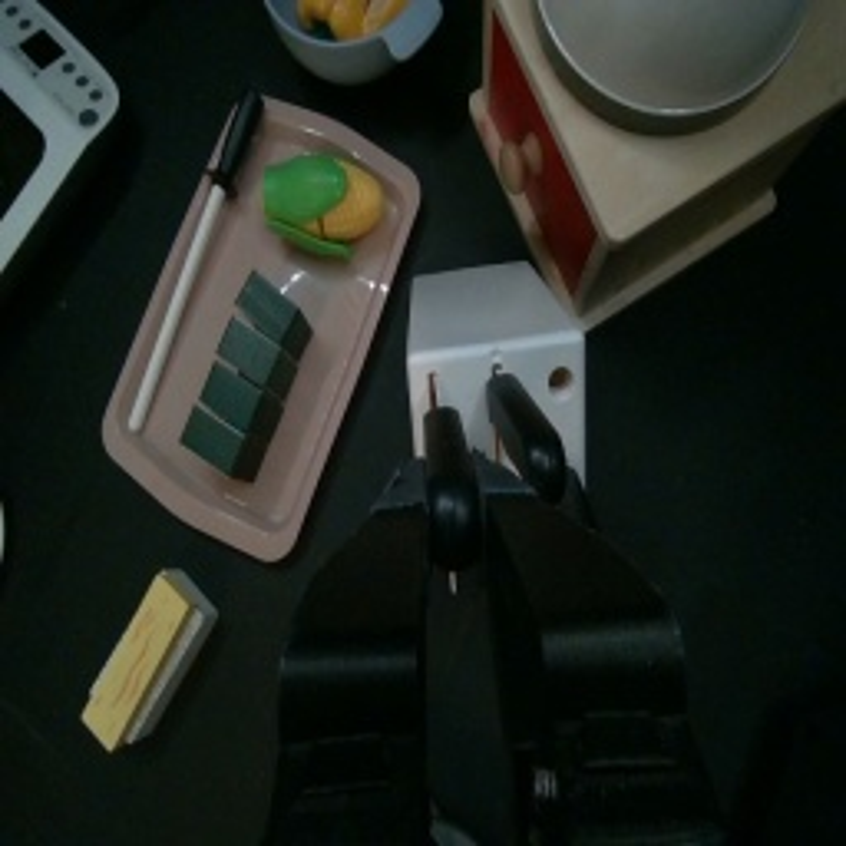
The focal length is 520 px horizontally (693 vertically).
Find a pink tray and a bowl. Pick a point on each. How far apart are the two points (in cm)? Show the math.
Pink tray: at (262, 517), depth ≈ 33.6 cm
Bowl: at (371, 57), depth ≈ 32.8 cm
Gap across the image ≈ 23.1 cm
Depth gap = 33.6 − 32.8 = 0.8 cm
Distance = √(gap across the image² + depth gap²) = √(23.1² + 0.8²) = 23.1 cm
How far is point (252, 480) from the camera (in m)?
0.334
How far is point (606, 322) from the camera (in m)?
0.345
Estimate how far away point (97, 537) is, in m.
0.349
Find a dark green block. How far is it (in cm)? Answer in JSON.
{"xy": [262, 305], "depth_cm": 31.8}
